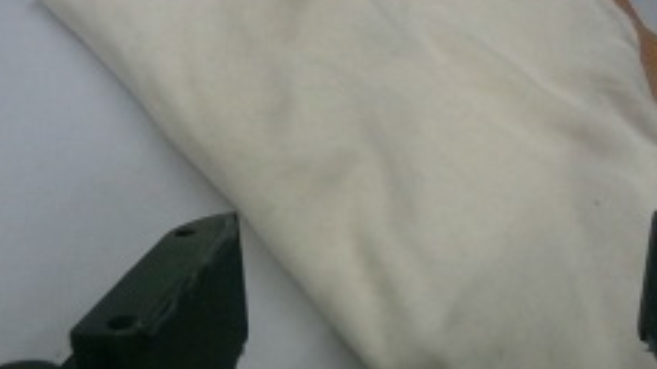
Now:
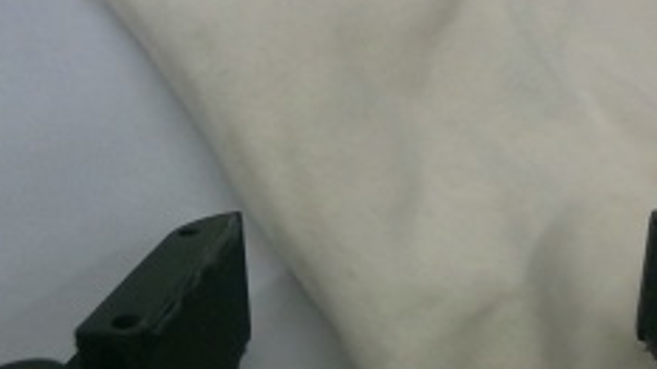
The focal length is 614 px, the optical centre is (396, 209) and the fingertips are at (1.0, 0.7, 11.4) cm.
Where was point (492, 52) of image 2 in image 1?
[348, 13]
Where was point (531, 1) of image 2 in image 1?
out of view
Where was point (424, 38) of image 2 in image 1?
[292, 5]
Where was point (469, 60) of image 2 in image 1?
[331, 20]
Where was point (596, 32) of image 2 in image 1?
out of view
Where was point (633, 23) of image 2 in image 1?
out of view
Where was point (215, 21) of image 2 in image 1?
[131, 2]
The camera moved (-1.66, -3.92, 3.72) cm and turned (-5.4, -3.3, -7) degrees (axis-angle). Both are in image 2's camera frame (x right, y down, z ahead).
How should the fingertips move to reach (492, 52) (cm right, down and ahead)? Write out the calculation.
In image 1: (348, 13)
Lens distortion: small
With the camera's turn undone = (348, 13) rotated by (5.4, 3.3, 7) degrees = (411, -55)
Disparity in y = -55 - 52 = -107 px
Pixels from centre = -55 - 209 = -264 px
Depth = (focal length * move down - pixels from centre * move ahead) / disparity = (614 * (-3.92) - (-264) * 3.72) / (-107) = (-2406.88 - (-982.08)) / (-107) = -1424.8 / (-107) = 13.3 cm
Right of the camera = (x - centre x) * depth / focal length = (492 - 396) * 13.3 / 614 = 2.1 cm
Down from the camera = (y - centre y) * depth / focal length = (52 - 209) * 13.3 / 614 = -3.4 cm
Offset = (right, down, depth) - fingertips = (2.1, -3.4, 13.3) - (1.0, 0.7, 11.4) = (1.1, -4.1, 1.9) cm
If I closed now, would that point be between the fingertips? no
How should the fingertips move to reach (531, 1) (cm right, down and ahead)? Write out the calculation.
In image 1: out of view, so can't triangulate
Depth ~ 14.2 cm
Right of the camera = (x - centre x) * depth / focal length = (531 - 396) * 14.2 / 614 = 3.1 cm
Down from the camera = (y - centre y) * depth / focal length = (1 - 209) * 14.2 / 614 = -4.8 cm
Offset = (right, down, depth) - fingertips = (3.1, -4.8, 14.2) - (1.0, 0.7, 11.4) = (2.1, -5.5, 2.8) cm
If I closed now, would that point be between the fingertips? no
